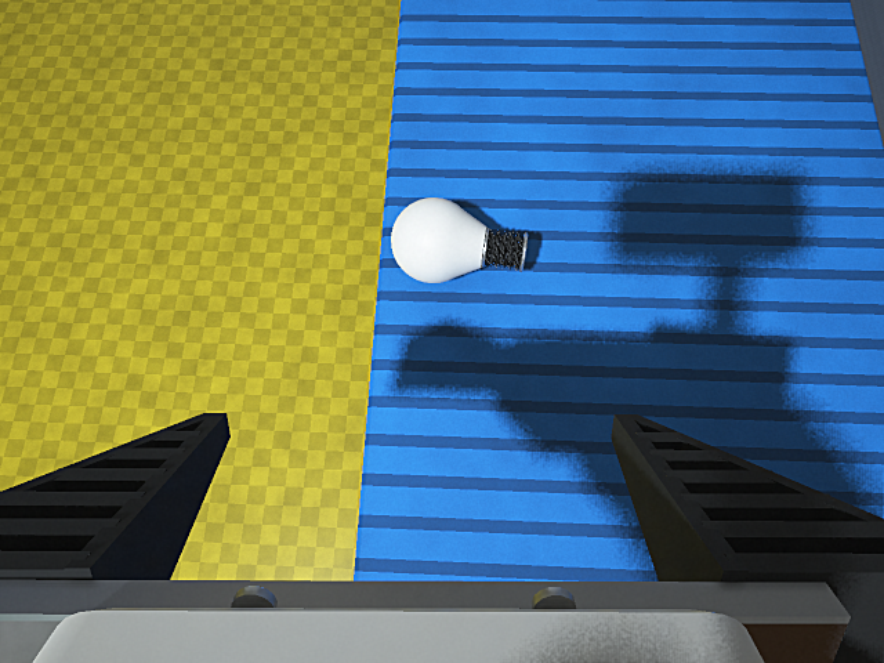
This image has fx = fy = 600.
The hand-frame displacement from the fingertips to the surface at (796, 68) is 7 inches to the right, 2 inches up and 9 inches forward.
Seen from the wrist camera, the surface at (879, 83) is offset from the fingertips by 8 inches to the right.
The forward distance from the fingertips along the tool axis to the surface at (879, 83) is 8 inches.
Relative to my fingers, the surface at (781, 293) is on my right.
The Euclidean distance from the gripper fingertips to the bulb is 5 inches.
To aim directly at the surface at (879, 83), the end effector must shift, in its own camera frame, up.
